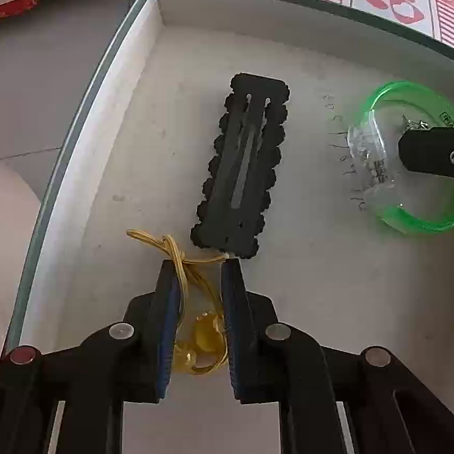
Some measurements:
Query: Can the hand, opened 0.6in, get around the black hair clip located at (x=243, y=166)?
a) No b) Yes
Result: a) No
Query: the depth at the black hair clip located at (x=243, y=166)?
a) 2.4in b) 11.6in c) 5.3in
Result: c) 5.3in
